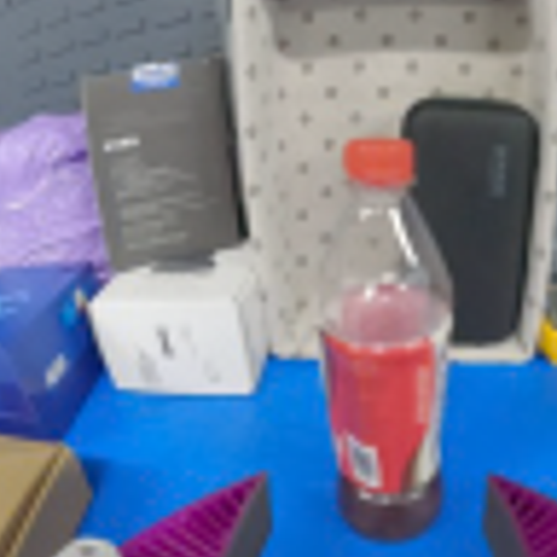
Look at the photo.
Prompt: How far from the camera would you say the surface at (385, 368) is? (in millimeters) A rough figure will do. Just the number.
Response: 228

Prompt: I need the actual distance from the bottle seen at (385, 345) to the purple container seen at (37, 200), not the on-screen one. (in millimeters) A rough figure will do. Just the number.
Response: 450

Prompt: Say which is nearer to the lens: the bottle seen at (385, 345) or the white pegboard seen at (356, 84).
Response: bottle

